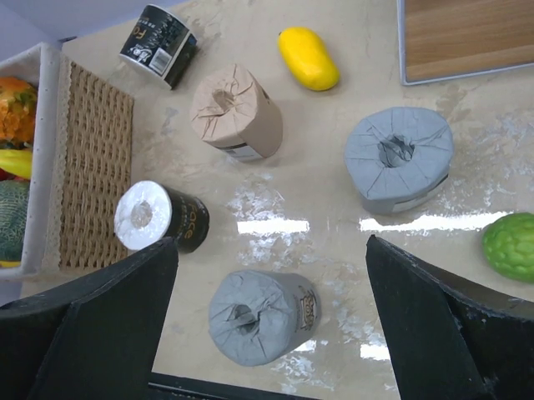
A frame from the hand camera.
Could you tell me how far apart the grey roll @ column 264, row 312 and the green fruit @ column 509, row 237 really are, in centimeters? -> From the grey roll @ column 264, row 312 to the green fruit @ column 509, row 237 it is 26.6 cm.
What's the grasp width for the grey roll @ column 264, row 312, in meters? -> Edge to edge, the grey roll @ column 264, row 312 spans 0.096 m.
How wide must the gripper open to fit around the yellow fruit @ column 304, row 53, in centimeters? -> A gripper closing on the yellow fruit @ column 304, row 53 needs an opening of about 5.9 cm.
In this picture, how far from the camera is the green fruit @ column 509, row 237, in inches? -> In camera coordinates, the green fruit @ column 509, row 237 has a depth of 13.1 in.
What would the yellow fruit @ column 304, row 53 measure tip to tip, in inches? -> The maximum extent of the yellow fruit @ column 304, row 53 is roughly 4.3 in.
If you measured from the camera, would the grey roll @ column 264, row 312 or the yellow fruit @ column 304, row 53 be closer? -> From the camera's viewpoint, the closer of the grey roll @ column 264, row 312 and the yellow fruit @ column 304, row 53 is the grey roll.
